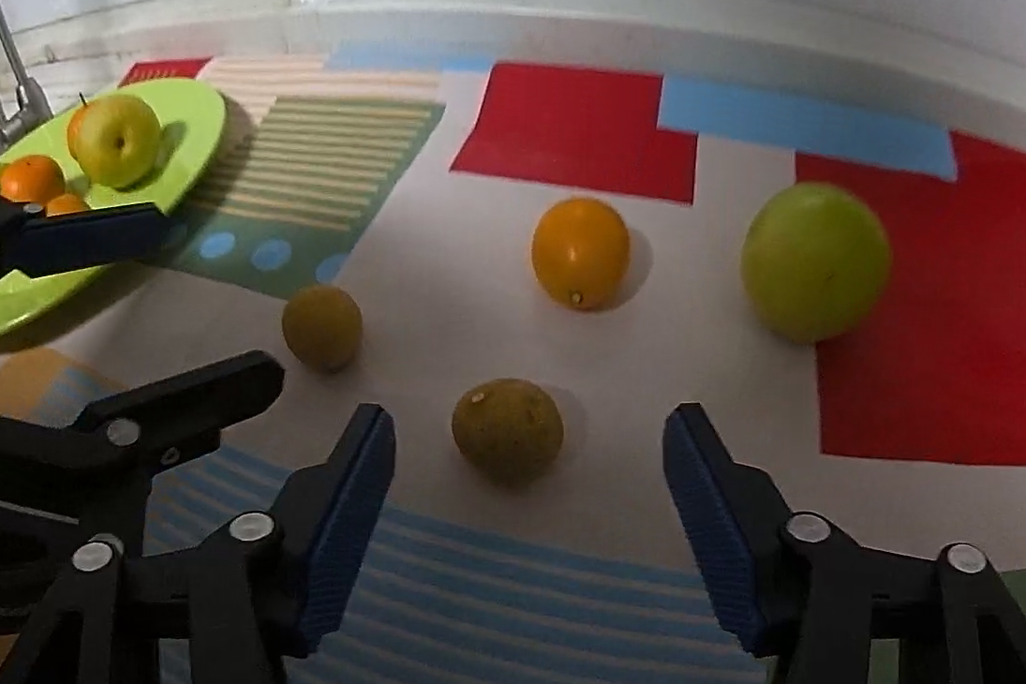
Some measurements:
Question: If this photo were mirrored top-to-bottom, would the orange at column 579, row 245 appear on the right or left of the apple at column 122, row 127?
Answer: right

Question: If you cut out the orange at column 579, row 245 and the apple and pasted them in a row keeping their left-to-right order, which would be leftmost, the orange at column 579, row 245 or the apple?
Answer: the apple

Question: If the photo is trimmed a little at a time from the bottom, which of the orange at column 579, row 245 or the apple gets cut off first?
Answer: the orange

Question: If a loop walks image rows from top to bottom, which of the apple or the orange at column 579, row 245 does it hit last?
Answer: the orange

